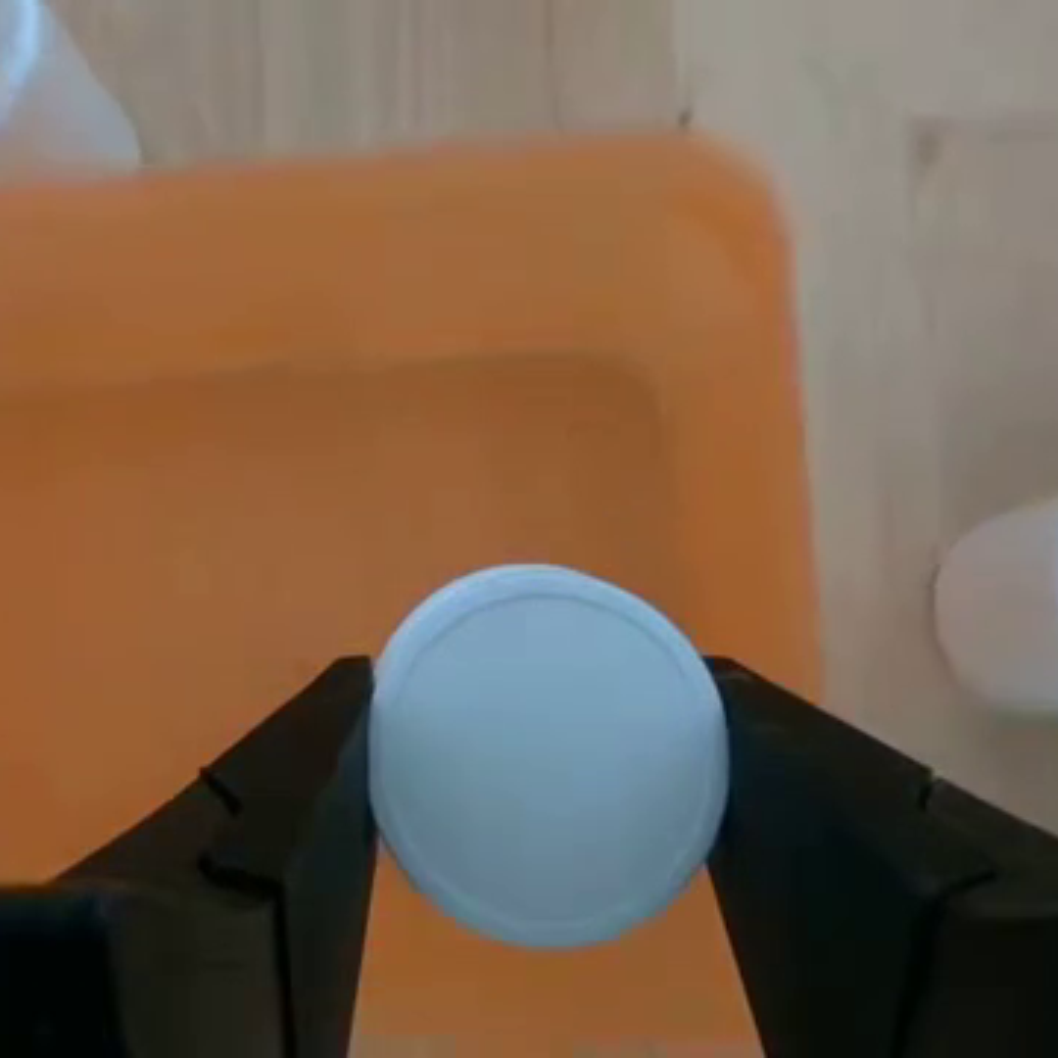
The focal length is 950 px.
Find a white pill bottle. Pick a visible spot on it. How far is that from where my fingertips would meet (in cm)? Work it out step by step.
Where the fingertips would meet: at (527, 696), depth: about 10.9 cm
White pill bottle: at (553, 753), depth: about 9.6 cm
Forward = object depth - fingertip depth = 9.6 - 10.9 = -1.3 cm
Right of the fingertips: about 0.1 cm
Down from the fingertips: about 0.4 cm
Distance = sqrt(forward^2 + right^2 + down^2) = sqrt((-1.3)^2 + 0.1^2 + 0.4^2) = 1.4 cm
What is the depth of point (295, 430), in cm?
20.8
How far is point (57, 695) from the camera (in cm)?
20.3
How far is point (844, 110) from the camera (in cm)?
20.6
